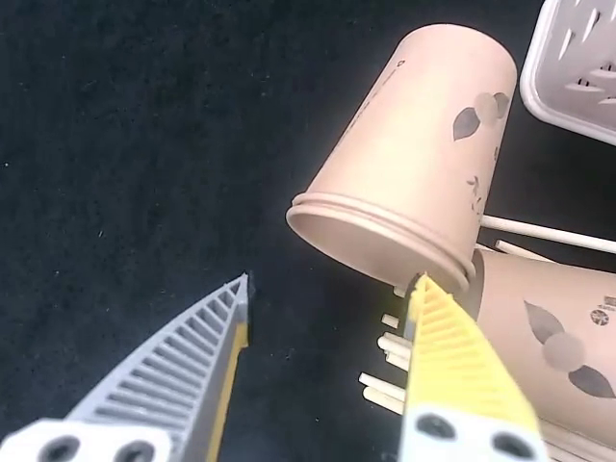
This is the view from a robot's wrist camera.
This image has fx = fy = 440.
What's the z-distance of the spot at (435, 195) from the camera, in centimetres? About 14.4 centimetres
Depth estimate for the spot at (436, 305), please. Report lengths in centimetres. About 11.5 centimetres
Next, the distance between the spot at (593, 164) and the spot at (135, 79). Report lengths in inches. About 8.9 inches
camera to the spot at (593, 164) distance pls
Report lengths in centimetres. About 21.3 centimetres
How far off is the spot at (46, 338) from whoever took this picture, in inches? About 7.9 inches
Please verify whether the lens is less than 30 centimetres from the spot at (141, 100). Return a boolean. True
